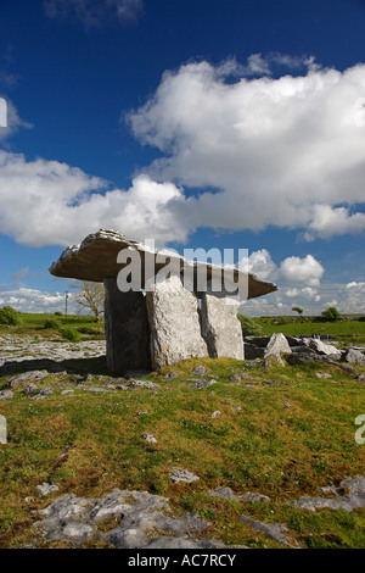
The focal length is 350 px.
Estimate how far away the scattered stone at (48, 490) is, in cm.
504.7
